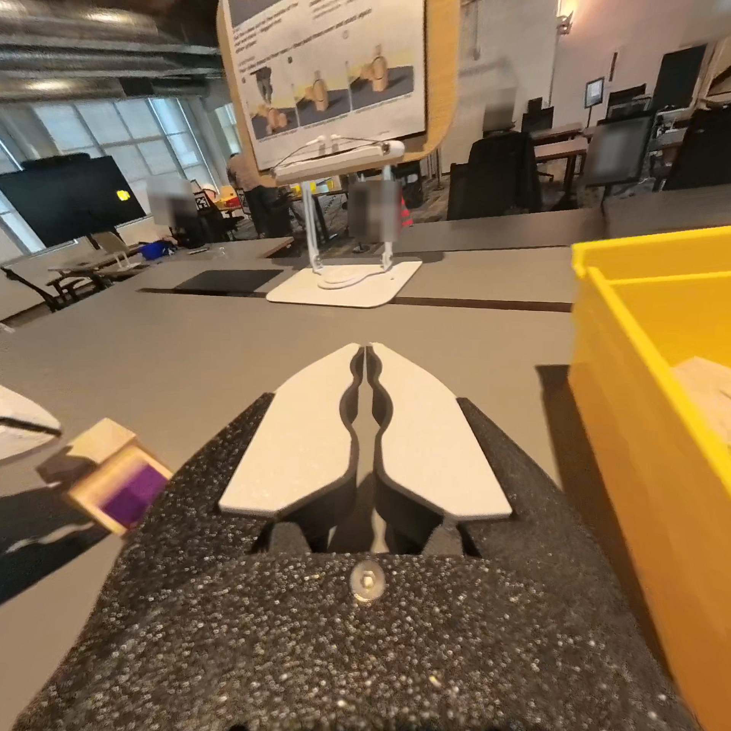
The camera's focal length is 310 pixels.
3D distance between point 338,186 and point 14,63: 391 centimetres
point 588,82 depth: 499 centimetres
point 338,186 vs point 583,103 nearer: Point 338,186
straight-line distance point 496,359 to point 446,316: 9 centimetres
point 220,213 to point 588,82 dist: 632 centimetres
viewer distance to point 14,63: 357 centimetres
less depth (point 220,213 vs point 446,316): Point 446,316
